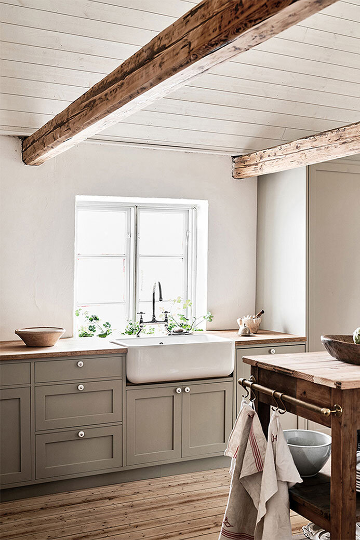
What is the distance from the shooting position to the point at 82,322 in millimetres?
4336

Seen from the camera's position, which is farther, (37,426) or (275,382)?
(37,426)

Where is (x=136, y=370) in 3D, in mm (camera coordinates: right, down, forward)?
(-290, 680, 3561)

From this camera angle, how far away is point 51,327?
390cm

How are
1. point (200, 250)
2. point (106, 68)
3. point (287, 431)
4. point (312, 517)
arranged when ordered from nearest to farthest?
1. point (312, 517)
2. point (287, 431)
3. point (106, 68)
4. point (200, 250)

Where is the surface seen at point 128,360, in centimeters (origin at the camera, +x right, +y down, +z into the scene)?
(-35, 61, 358)

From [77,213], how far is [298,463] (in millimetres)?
2770

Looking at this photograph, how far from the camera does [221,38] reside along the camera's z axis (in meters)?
1.64

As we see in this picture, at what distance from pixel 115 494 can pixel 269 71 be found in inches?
119

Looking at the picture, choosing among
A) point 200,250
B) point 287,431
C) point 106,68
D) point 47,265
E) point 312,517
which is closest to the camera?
point 312,517

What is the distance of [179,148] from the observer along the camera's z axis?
4355mm

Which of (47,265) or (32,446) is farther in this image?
(47,265)

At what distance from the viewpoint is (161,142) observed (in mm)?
4238

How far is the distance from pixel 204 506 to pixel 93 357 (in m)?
1.16

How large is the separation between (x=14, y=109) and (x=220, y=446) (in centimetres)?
278

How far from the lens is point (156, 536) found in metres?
2.90

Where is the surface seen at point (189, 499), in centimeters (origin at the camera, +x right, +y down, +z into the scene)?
(6, 146, 336)

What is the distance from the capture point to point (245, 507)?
2344 millimetres

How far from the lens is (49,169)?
4004mm

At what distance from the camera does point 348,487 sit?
2.01 meters

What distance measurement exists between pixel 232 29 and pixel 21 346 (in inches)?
106

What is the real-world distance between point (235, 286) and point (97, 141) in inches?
67.3

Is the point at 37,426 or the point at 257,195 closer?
the point at 37,426
